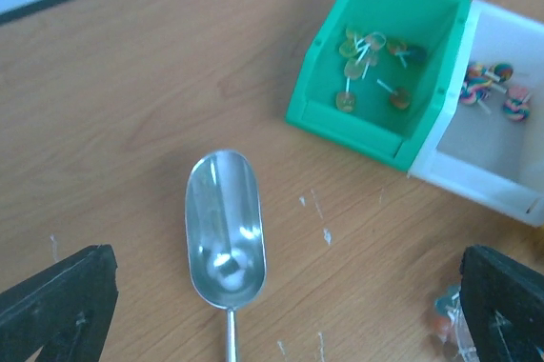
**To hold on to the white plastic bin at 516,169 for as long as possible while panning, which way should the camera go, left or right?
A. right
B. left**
A

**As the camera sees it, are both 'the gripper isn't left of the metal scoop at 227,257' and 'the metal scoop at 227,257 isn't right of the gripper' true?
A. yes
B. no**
A

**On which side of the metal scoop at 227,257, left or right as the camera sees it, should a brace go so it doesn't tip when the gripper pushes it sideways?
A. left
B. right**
A

